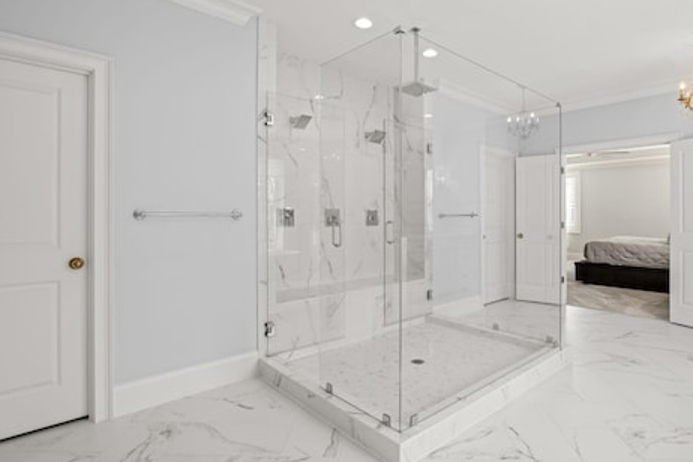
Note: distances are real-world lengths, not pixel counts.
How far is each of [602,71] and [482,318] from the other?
2.74 meters

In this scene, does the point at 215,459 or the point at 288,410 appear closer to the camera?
the point at 215,459

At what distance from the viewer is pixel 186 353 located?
268cm

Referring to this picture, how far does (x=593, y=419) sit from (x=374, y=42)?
2.54 m

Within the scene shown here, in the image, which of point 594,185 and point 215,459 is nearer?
point 215,459

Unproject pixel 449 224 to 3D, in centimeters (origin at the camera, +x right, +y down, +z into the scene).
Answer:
(79, -5, 299)

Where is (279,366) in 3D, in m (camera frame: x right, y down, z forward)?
(-0.43, 0.91, 2.81)

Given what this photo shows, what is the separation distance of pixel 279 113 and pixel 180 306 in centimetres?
170

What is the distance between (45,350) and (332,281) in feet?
6.00

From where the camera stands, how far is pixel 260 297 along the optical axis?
2969mm

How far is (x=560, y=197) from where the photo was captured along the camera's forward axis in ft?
11.0

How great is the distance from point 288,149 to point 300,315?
1353mm

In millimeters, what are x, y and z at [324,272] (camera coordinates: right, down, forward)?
(-162, 338, 3418)

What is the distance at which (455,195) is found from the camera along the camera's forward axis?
2985 mm

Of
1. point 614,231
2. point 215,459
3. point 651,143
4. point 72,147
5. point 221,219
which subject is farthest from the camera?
point 614,231

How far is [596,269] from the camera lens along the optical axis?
6377 mm

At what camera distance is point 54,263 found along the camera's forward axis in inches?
91.1

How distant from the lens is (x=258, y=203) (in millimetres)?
2954

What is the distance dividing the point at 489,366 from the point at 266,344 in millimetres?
1600

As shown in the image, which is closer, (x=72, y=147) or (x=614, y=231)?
(x=72, y=147)

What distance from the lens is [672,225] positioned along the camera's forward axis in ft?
13.0

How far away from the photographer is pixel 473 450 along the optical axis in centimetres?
194

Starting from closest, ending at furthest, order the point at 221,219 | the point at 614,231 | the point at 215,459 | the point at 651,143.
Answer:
the point at 215,459 < the point at 221,219 < the point at 651,143 < the point at 614,231
